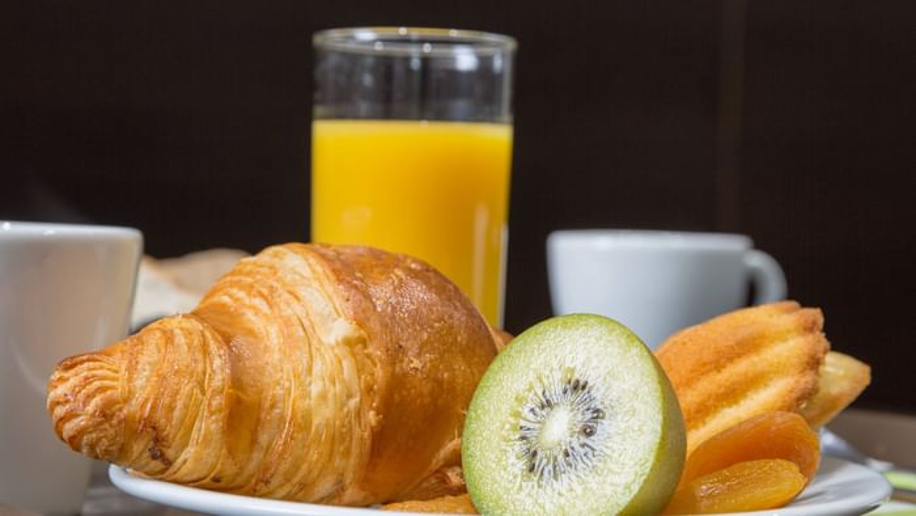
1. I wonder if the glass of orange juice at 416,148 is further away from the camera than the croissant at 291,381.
yes
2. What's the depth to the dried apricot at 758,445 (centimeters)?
47.2 centimeters.
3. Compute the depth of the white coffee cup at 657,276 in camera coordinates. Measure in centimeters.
Approximately 71.4 centimeters.
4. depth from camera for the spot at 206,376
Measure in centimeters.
Maybe 46.1 centimeters.
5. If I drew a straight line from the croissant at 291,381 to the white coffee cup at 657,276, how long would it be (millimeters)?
Close to 272 millimeters.
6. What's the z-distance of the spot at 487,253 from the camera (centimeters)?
The camera is 69.2 centimeters from the spot at 487,253.
